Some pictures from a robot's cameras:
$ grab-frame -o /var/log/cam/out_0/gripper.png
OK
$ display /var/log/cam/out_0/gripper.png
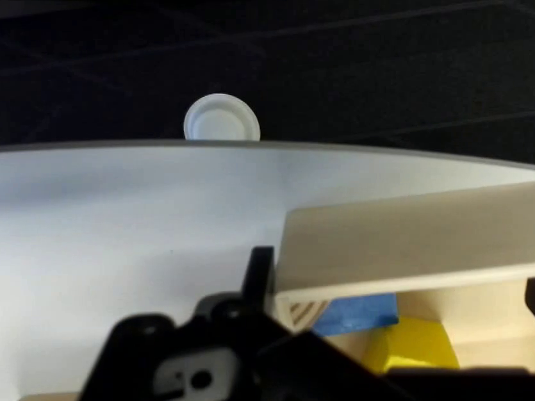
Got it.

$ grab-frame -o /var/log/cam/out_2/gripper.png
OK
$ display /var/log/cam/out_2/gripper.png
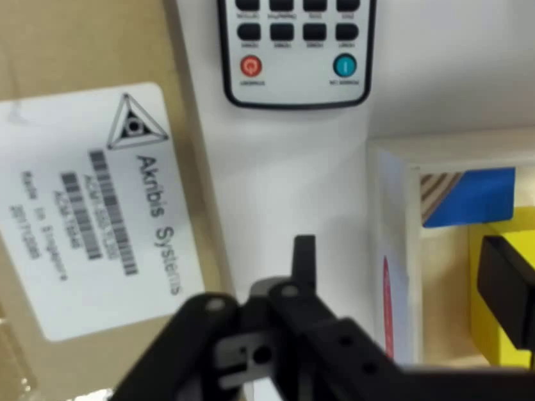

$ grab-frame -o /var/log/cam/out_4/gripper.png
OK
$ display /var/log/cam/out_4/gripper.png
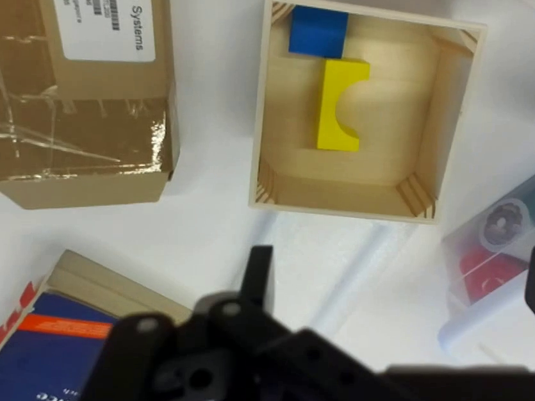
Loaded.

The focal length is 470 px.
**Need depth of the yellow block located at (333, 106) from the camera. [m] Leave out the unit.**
0.344

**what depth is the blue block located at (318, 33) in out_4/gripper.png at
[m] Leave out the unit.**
0.314

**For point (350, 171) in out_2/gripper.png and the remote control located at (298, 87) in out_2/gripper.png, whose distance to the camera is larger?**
point (350, 171) in out_2/gripper.png

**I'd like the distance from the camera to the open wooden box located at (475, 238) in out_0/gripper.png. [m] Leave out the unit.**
0.158

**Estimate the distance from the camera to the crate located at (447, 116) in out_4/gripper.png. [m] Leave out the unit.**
0.323

